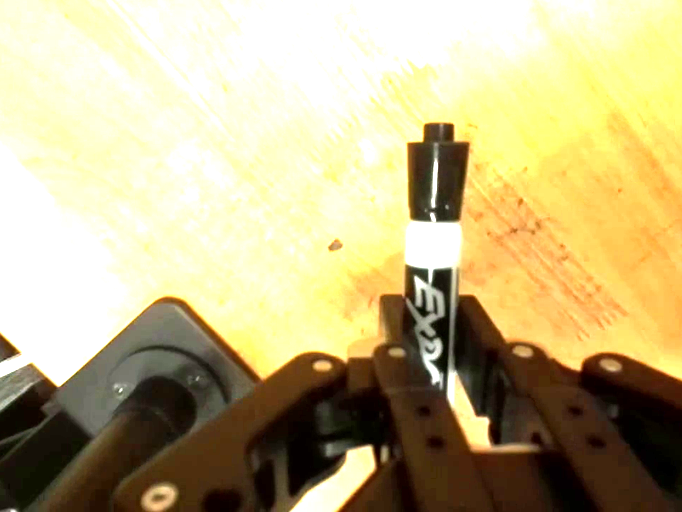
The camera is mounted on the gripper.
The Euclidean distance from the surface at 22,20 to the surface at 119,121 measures 2.1in.
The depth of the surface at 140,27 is 8.0in.
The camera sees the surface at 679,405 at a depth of 4.2in.
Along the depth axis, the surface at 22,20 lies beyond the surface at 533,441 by 4.1in.
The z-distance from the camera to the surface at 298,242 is 8.7in.
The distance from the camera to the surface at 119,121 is 8.4in.
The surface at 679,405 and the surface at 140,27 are 8.4in apart.
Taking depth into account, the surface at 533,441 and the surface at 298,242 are 5.4in apart.
